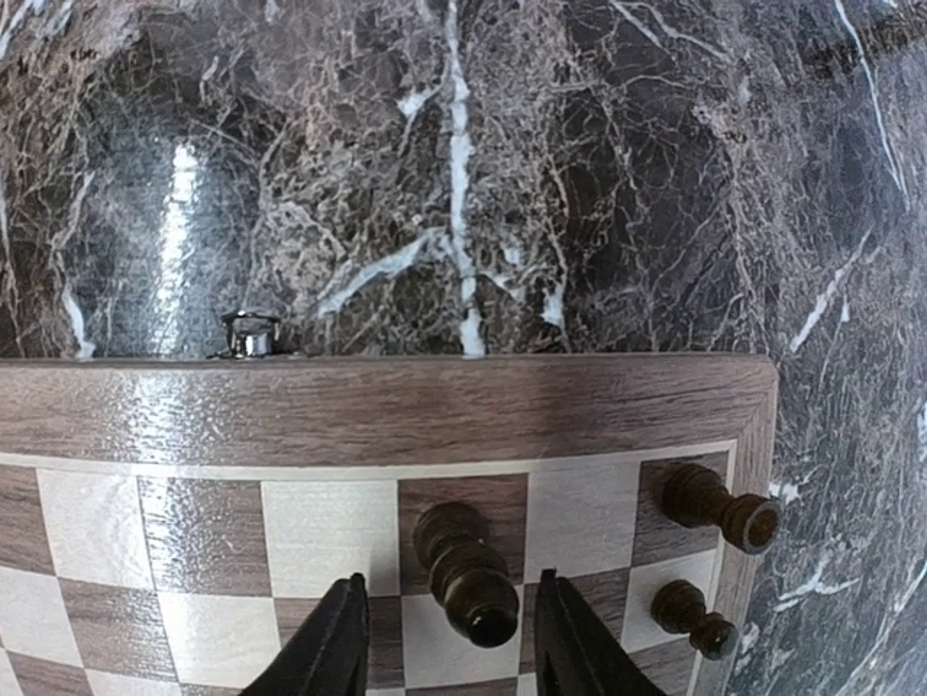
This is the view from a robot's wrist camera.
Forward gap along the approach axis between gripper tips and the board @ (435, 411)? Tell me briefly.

Roughly 3.0 cm ahead of the tips.

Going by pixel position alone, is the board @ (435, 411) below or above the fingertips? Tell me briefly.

In the image, the board @ (435, 411) is above the fingertips.

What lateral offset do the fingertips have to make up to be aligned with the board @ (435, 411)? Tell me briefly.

Approximately 0.4 cm to the left.

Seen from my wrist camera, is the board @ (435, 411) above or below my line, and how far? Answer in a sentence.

You need 2.8 cm up.

